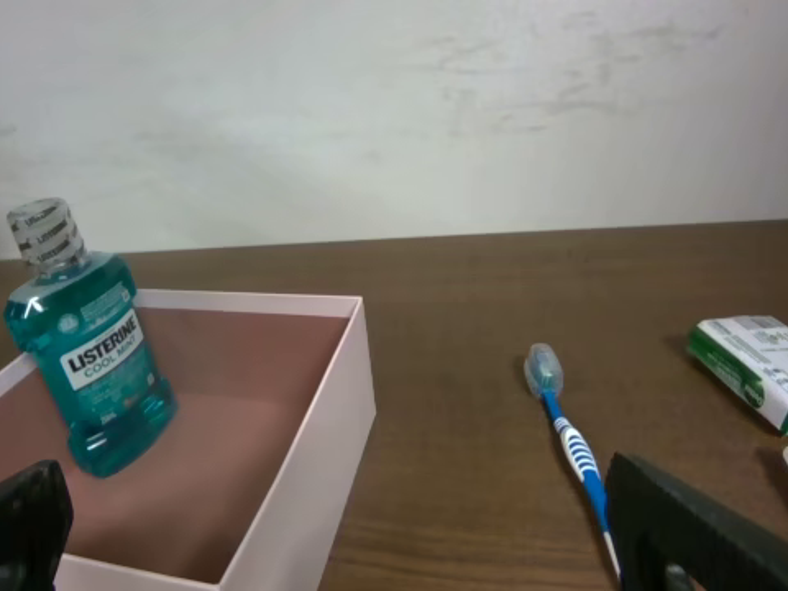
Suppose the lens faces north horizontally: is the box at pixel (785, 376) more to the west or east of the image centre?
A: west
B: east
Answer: B: east
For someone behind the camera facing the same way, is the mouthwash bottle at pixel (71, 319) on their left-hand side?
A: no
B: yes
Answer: B: yes
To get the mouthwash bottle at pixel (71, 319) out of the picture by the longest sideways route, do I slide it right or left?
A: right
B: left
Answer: A: right
